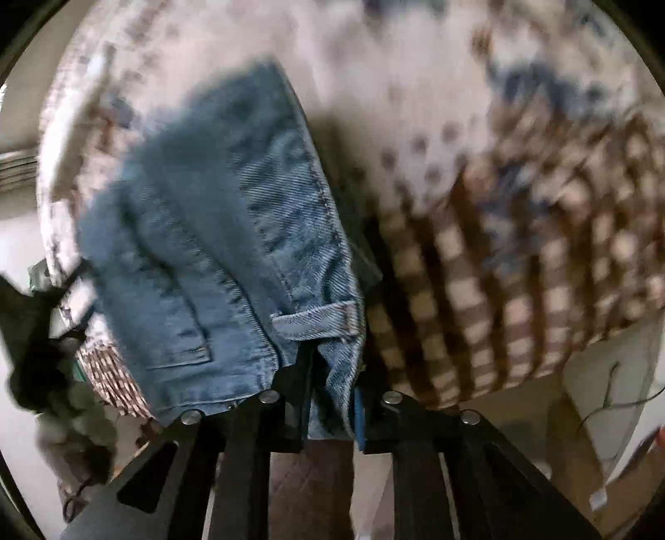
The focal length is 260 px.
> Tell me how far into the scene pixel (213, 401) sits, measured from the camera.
15.5 centimetres
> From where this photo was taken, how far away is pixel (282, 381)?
8.8 centimetres
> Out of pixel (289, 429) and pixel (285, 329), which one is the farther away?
Pixel (285, 329)
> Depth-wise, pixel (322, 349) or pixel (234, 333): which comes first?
Pixel (322, 349)
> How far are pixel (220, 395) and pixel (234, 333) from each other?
5.3 centimetres
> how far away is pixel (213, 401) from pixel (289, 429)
11.7 centimetres
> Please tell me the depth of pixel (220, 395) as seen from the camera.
15.2 centimetres
